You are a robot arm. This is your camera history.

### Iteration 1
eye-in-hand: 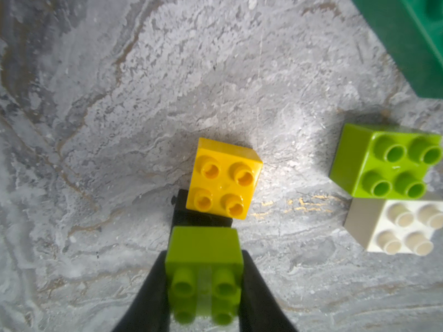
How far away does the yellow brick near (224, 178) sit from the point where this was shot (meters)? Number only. 0.086
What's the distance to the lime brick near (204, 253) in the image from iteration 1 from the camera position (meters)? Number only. 0.077

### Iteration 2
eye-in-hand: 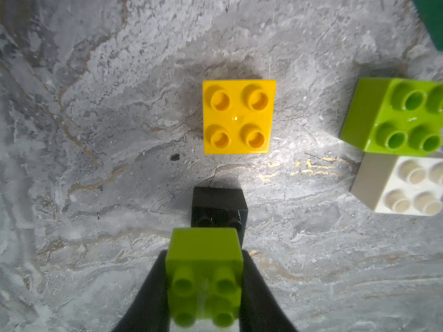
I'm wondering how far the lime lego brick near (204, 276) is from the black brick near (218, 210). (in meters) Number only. 0.036
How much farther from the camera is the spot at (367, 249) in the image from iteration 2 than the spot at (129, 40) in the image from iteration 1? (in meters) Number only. 0.067
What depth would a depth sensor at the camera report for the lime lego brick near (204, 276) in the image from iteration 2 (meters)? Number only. 0.076
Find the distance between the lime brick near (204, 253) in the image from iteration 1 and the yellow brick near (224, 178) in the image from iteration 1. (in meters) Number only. 0.031
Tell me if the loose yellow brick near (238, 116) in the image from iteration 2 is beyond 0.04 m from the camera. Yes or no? yes
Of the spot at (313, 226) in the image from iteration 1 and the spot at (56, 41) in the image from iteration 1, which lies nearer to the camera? spot at (56, 41) in the image from iteration 1
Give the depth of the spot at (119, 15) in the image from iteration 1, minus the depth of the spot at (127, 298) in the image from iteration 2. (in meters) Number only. -0.077
